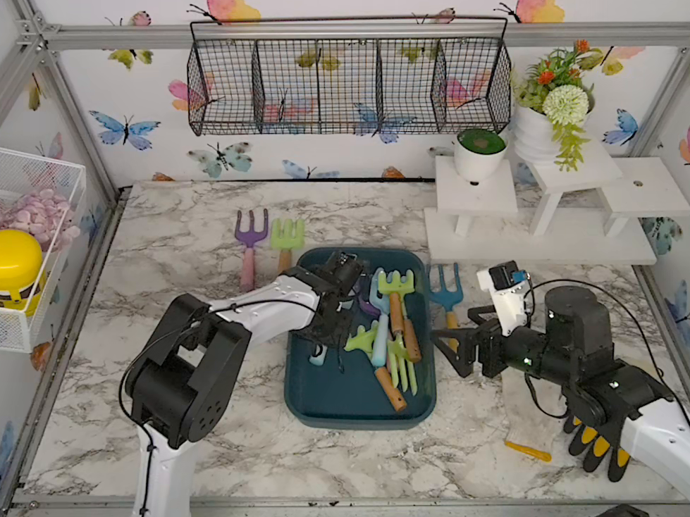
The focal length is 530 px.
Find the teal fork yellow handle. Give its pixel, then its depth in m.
(452, 298), 1.055 m
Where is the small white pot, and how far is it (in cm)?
(478, 154), 95.7 cm
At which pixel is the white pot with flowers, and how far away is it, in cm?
(553, 113), 83.2 cm
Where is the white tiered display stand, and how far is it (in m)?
(588, 212), 1.195 m
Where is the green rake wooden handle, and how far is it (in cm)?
(392, 284), 104.6 cm
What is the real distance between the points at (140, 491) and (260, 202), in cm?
72.6
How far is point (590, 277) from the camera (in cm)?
108.8
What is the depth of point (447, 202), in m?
1.00
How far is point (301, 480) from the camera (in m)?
0.84
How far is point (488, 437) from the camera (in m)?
0.88
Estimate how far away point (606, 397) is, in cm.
57.1
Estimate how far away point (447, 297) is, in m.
1.06
